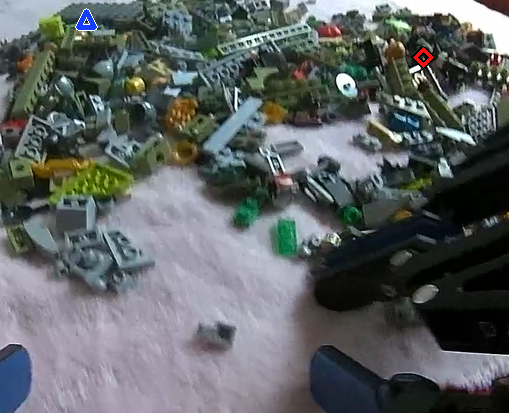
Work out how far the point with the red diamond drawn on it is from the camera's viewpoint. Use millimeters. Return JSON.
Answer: {"answer_mm": 320}
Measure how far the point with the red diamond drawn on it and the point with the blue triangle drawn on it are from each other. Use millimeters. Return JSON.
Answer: {"answer_mm": 263}
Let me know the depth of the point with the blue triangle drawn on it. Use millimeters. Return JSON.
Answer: {"answer_mm": 357}
